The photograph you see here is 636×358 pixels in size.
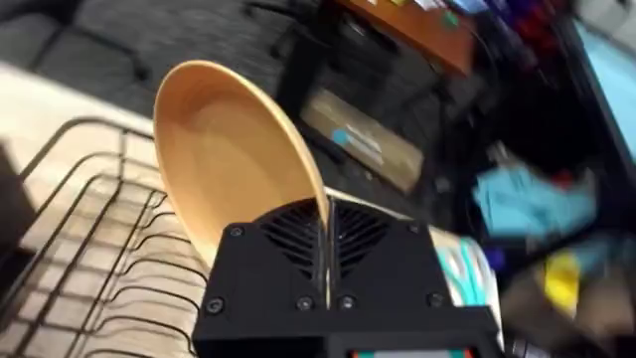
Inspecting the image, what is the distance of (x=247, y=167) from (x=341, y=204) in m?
0.082

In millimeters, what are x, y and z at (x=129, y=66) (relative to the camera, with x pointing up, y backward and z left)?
(477, -1606, 852)

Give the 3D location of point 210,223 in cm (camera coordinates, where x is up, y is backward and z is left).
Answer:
(-3.4, -24.8, 7.6)

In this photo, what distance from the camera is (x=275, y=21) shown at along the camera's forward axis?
2327mm

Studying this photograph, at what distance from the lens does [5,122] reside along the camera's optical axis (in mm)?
409

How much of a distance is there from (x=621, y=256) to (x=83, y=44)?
210.6cm

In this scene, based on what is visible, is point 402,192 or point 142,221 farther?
point 402,192

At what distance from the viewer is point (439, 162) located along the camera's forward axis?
2201 millimetres

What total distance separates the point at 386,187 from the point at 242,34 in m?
1.207

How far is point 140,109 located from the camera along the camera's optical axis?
1499 millimetres

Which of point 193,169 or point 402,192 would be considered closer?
point 193,169

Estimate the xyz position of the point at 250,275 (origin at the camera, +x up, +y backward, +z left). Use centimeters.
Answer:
(-3.7, -13.1, 2.6)

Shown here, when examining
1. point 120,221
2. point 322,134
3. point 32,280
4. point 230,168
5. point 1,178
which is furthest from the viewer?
point 322,134

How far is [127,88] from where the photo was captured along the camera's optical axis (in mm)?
1532

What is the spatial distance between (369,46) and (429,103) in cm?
59.7

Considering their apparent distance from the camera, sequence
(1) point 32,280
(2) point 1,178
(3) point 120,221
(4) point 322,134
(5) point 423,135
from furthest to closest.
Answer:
(5) point 423,135 → (4) point 322,134 → (3) point 120,221 → (1) point 32,280 → (2) point 1,178

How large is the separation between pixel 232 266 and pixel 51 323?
0.295 metres

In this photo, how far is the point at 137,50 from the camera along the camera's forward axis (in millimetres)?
1683

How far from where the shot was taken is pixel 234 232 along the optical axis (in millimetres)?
154

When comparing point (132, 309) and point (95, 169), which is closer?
point (132, 309)

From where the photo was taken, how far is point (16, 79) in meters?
0.445

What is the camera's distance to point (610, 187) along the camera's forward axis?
115.3cm

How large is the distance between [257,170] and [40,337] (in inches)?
10.37
